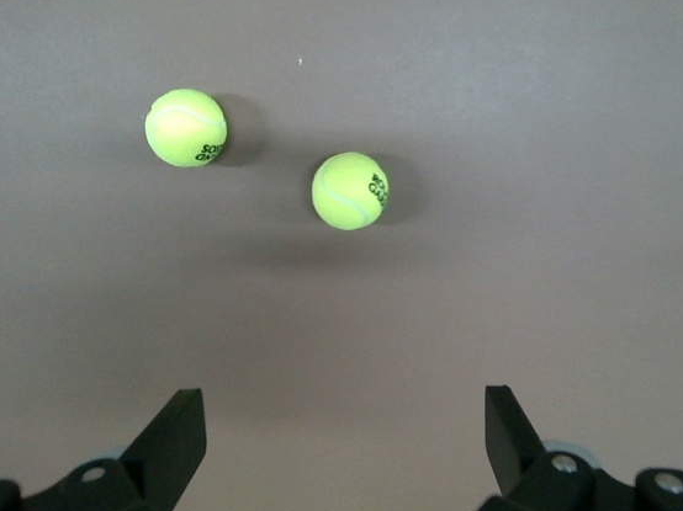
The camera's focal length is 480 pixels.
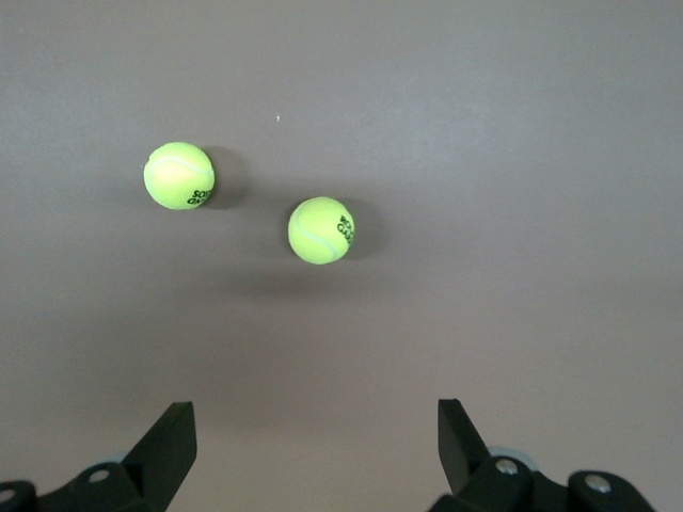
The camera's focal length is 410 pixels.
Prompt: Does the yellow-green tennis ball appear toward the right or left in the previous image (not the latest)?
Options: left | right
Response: left

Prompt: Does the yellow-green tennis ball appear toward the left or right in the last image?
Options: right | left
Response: left

